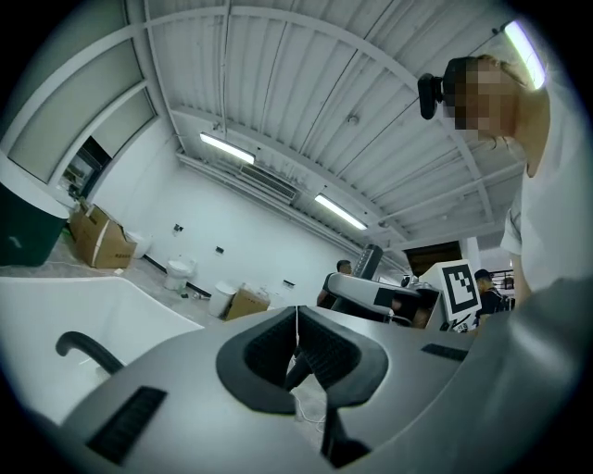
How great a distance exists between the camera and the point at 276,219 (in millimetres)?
3508

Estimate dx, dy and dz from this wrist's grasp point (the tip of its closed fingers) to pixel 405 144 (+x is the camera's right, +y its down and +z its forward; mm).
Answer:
(1322, -1181, 1135)

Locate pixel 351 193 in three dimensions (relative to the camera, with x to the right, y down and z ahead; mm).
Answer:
(968, -773, 2249)

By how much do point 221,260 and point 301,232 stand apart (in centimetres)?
206.1

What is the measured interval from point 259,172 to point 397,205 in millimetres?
2717

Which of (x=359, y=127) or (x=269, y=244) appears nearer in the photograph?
(x=359, y=127)

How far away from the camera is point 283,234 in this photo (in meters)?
3.486

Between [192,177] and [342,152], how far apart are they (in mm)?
3585

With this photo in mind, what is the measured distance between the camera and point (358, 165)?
6.087 ft

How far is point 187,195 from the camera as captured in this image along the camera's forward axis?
2886mm

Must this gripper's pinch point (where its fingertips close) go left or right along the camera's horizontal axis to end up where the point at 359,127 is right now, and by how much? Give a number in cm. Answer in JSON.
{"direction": "right", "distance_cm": 76.5}

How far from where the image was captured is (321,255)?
3700 millimetres

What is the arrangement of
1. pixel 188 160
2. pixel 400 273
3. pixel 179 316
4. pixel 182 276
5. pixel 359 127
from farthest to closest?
1. pixel 400 273
2. pixel 188 160
3. pixel 182 276
4. pixel 359 127
5. pixel 179 316

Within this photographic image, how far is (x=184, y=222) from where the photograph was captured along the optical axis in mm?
2778

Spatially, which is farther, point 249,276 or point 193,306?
point 249,276

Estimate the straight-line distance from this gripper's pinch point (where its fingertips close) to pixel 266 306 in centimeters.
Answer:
242.1

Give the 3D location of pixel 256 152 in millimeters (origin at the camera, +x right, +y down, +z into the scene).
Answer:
(-752, -1654, 2402)

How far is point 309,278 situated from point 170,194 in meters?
4.139

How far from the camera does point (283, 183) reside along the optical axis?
2815 mm

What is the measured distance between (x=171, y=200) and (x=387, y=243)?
18.183ft

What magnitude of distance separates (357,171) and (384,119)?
0.891 m

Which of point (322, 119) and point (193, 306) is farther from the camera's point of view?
point (193, 306)

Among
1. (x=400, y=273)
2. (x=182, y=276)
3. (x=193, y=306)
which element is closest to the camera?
(x=193, y=306)

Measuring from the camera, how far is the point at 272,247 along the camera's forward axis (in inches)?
131.55

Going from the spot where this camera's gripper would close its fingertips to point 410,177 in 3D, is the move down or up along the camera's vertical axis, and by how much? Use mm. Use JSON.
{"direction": "up", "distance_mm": 920}

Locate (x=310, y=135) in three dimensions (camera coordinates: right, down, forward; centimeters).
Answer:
(22.0, -144.9, 171.4)

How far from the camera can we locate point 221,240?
300.4cm
